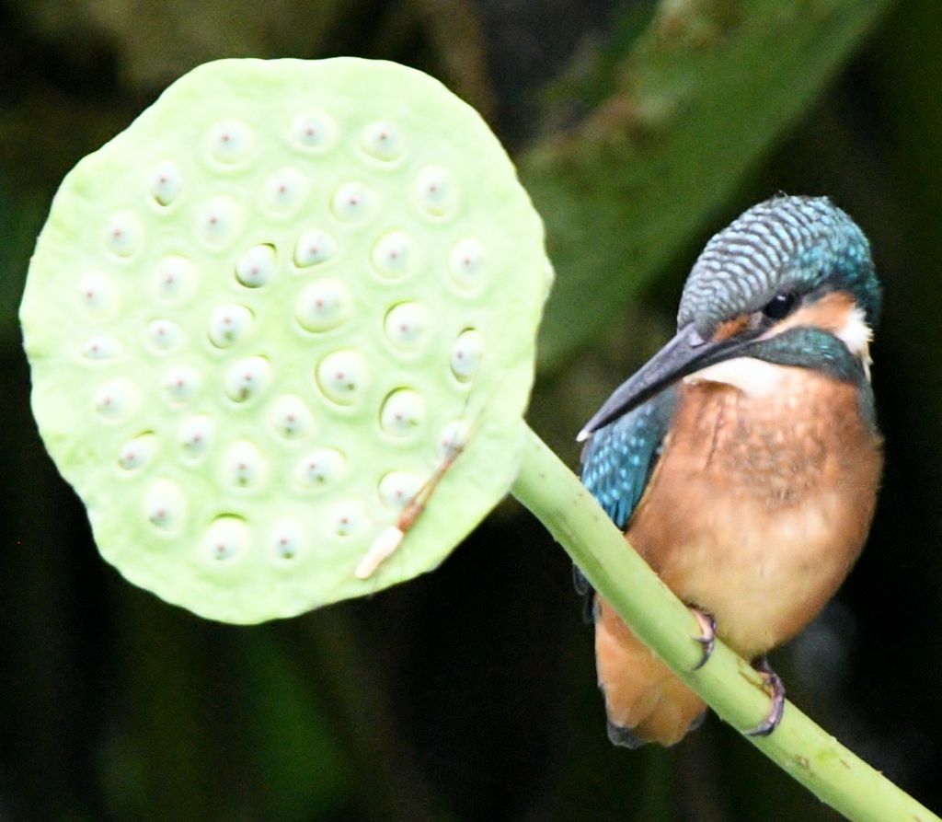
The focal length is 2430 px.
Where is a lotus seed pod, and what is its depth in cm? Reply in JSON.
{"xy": [288, 334], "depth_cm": 48.4}
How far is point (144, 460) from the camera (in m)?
0.493
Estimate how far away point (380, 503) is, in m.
0.474
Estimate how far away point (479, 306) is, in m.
0.470
